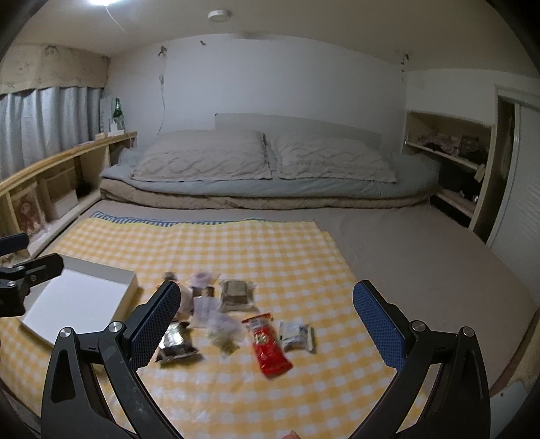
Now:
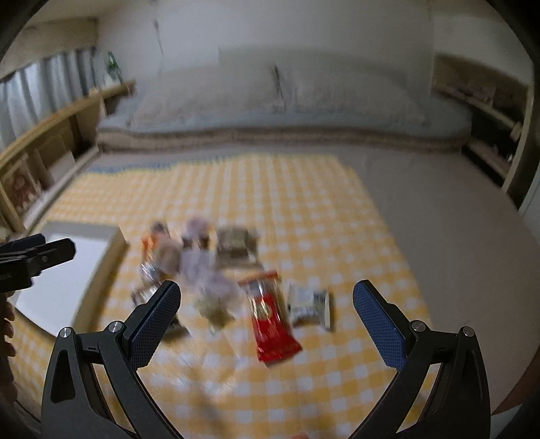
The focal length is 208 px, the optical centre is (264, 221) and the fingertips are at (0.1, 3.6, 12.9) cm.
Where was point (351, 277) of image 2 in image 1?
[327, 315]
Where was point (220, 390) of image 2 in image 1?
[232, 398]
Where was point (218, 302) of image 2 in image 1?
[227, 334]
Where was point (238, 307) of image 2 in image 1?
[242, 339]
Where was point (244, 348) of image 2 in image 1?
[249, 367]
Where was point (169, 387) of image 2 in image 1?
[188, 399]
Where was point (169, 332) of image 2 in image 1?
[187, 357]
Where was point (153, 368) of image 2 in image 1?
[172, 385]
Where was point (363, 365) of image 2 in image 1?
[342, 376]
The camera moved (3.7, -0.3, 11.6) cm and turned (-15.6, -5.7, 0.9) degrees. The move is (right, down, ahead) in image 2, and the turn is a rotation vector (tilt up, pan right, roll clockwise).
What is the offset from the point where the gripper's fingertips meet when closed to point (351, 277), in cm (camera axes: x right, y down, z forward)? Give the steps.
Match in image 1: (327, 315)
Lens distortion: too large to triangulate
Estimated depth ≈ 32.1 cm
Right of the camera ≈ 14.7 cm
Down from the camera ≈ 9.5 cm
From the fingertips = (right, down, depth) − fingertips = (14.7, 9.5, 32.1) − (0.1, 3.6, 12.9) = (14.6, 5.9, 19.2) cm
Would the fingertips close on that exact spot? no
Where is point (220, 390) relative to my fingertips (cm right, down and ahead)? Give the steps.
Match in image 1: (232, 398)
Lens distortion: too large to triangulate
Estimated depth ≈ 19.3 cm
Right of the camera ≈ -5.6 cm
Down from the camera ≈ 21.4 cm
From the fingertips = (right, down, depth) − fingertips = (-5.6, 21.4, 19.3) − (0.1, 3.6, 12.9) = (-5.7, 17.8, 6.4) cm
Would the fingertips close on that exact spot? no
